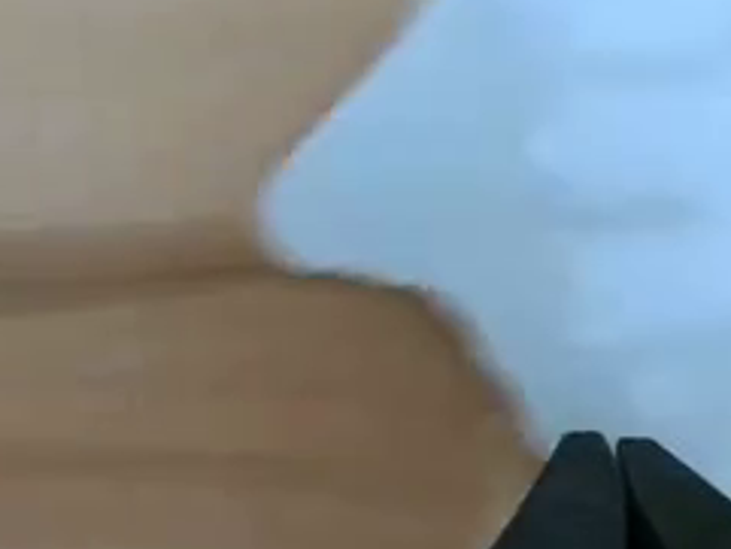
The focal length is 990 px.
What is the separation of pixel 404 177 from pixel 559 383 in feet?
0.100

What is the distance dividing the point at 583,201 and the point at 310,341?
0.112 ft

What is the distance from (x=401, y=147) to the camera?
0.104m

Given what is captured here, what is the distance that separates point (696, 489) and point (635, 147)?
0.041 m

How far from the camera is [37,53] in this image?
0.104m

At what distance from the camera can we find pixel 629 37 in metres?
0.105

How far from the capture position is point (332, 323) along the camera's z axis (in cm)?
11.1

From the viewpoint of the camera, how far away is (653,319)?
0.111 meters

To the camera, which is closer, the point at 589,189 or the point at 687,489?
the point at 687,489

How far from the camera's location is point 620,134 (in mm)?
106

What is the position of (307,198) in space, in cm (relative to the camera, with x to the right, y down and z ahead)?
(-0.6, -0.8, 10.6)

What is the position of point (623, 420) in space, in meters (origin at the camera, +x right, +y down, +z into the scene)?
(0.031, 0.017, 0.114)

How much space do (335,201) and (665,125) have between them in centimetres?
3.8

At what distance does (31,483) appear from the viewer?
0.112 m

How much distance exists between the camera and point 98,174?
0.106 meters

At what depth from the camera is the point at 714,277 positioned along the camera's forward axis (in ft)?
0.364

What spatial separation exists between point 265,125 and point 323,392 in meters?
0.030

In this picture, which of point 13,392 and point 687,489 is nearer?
point 687,489

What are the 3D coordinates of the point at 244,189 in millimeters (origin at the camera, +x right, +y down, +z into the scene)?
(-12, -9, 107)
